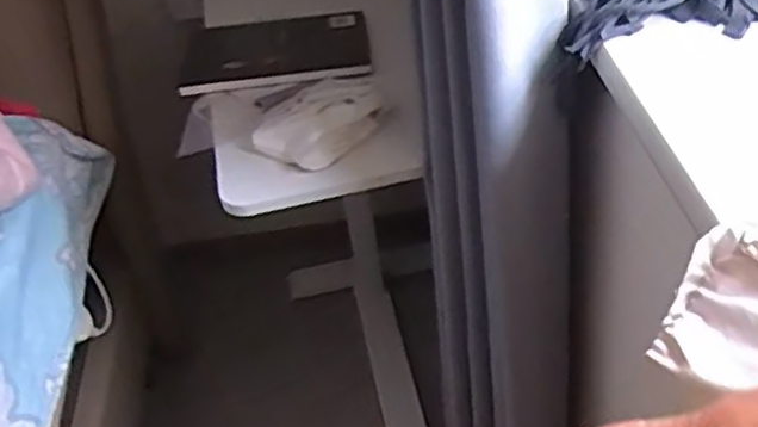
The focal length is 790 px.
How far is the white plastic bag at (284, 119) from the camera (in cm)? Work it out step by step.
Endpoints: (180, 141), (384, 114)
Physical span ≈ 24.2 cm
Span in pixels = √((384 - 180)² + (141 - 114)²) = 206 px
Distance from the camera = focal length · physical span / span in pixels = 790 · 24.2 / 206 = 92.8 cm
